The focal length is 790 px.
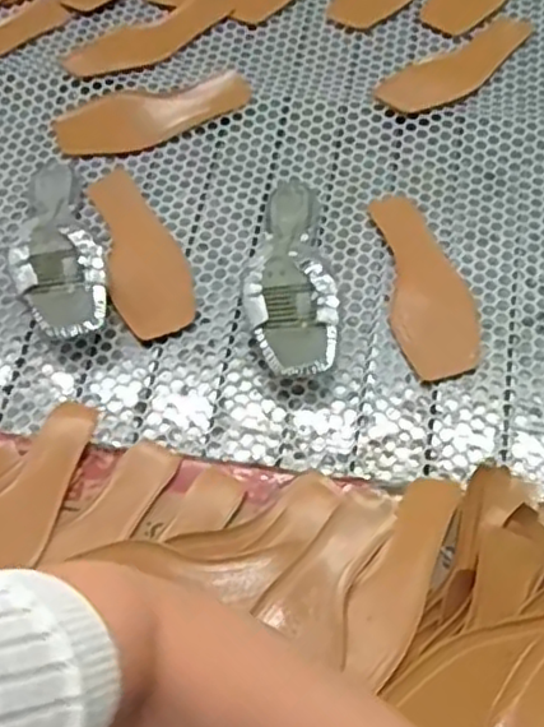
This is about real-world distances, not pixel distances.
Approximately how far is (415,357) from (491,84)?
0.348 meters

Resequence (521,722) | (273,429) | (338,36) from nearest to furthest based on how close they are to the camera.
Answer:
(521,722)
(273,429)
(338,36)

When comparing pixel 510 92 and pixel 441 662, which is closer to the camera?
pixel 441 662

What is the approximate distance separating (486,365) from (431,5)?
472mm

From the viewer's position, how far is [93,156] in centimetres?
86.4

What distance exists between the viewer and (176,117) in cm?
87.0

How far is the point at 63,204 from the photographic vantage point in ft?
2.644

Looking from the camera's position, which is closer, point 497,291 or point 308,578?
point 308,578

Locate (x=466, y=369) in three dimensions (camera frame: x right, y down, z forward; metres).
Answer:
(0.179, 0.005, 0.718)

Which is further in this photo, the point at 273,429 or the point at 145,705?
the point at 273,429

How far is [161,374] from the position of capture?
74.5 centimetres

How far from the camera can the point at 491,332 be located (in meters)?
0.736

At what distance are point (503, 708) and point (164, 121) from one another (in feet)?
2.182

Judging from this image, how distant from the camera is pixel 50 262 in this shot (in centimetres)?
74.1

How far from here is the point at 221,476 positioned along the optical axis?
0.651m

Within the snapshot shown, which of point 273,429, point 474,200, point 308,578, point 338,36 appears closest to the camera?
point 308,578

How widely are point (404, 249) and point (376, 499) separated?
28.0 centimetres

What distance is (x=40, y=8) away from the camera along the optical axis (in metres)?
0.977

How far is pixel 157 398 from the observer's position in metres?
0.732

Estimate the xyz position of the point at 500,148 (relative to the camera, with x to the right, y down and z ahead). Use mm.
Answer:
(240, -225, 834)

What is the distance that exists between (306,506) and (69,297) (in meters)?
0.294

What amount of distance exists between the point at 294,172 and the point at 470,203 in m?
0.185

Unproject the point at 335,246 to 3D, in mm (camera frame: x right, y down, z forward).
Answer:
(64, -116, 793)
